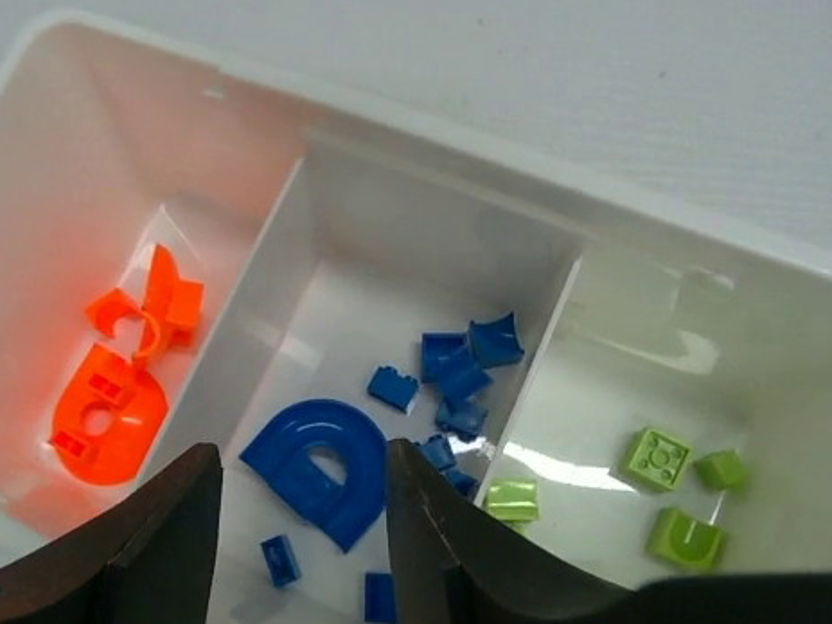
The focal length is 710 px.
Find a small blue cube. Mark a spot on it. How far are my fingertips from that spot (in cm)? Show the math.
Where the fingertips would meet: at (302, 457), depth ≈ 14.9 cm
Small blue cube: at (277, 549), depth ≈ 24.1 cm
Ahead = object depth − fingertip depth = 24.1 − 14.9 = 9.2 cm
Right of the fingertips ≈ -1.2 cm
Down from the fingertips ≈ 4.3 cm
Distance = √(ahead² + right² + down²) = √(9.2² + (-1.2)² + 4.3²) = 10.2 cm
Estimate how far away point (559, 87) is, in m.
0.284
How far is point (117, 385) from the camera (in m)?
0.261
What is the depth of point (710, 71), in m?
0.277
